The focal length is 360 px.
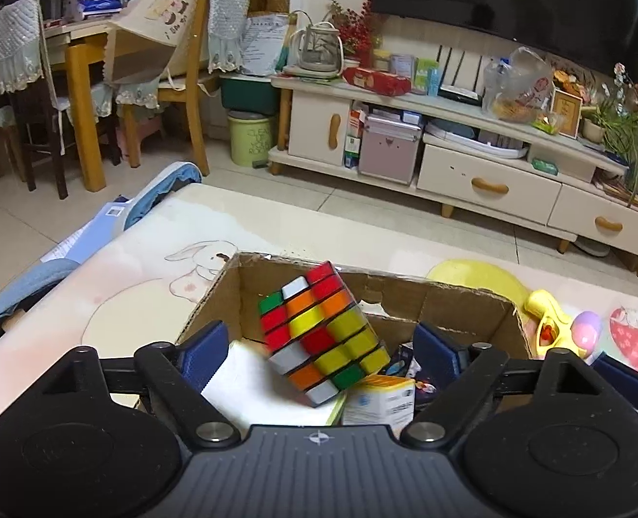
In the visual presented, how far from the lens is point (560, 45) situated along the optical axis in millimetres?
1001

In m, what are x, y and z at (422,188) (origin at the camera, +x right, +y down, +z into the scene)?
(0.379, -0.256, 1.270)

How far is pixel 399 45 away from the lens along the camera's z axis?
1262 millimetres

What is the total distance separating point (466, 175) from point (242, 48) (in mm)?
1058

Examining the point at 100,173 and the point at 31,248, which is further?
the point at 100,173

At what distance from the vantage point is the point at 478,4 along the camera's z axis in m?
1.031

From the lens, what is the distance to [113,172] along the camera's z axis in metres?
1.428

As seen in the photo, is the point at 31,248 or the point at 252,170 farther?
the point at 252,170

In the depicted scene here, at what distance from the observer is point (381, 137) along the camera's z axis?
1.209 metres

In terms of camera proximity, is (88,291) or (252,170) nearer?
(88,291)

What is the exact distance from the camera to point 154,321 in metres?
0.308

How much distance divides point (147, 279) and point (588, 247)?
60.31 inches

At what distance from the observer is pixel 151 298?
0.332 meters

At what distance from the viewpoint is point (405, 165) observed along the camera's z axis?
1233 millimetres

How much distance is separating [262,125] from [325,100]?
0.992ft

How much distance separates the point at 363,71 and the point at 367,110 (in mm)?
154

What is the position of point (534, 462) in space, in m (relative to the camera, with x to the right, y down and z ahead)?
(0.037, 0.036, 0.047)

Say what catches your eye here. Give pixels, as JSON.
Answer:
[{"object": "brown cardboard box", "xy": [470, 307]}, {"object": "colourful puzzle cube", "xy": [323, 331]}, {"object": "yellow plastic toy", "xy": [554, 322]}]
